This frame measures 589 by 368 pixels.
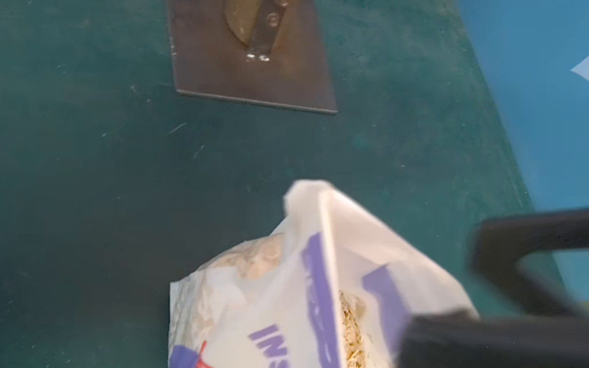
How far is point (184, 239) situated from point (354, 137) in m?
0.177

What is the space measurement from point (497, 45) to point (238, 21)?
0.365 meters

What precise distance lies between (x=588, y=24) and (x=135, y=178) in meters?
0.494

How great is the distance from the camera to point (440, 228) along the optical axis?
1.229 feet

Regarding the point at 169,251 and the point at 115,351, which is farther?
the point at 169,251

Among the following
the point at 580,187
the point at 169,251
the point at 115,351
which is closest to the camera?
the point at 115,351

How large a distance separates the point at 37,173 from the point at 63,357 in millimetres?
106

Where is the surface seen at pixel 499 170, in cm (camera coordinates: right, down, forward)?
(24.9, -1.5, 44.1)

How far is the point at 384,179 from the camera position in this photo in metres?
0.370

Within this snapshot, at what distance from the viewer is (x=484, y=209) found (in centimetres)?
40.7

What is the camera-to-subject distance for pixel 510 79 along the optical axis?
1.653 ft

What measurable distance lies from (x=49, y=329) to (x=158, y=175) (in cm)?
10.9

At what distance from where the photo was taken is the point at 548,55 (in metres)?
0.462

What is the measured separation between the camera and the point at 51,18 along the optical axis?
0.316m

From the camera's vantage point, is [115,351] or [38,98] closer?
[115,351]

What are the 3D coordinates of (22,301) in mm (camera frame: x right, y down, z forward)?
(-150, 64, 245)

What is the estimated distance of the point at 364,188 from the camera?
1.173 feet

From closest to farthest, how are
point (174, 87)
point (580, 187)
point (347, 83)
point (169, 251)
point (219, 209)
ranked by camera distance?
1. point (169, 251)
2. point (219, 209)
3. point (174, 87)
4. point (347, 83)
5. point (580, 187)

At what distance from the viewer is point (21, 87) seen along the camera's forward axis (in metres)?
0.291

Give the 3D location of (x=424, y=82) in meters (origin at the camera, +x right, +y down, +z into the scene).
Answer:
(0.150, -0.106, 0.442)

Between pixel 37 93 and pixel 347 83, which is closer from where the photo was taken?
pixel 37 93

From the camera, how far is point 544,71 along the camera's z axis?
466mm

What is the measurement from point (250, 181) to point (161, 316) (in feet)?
0.369
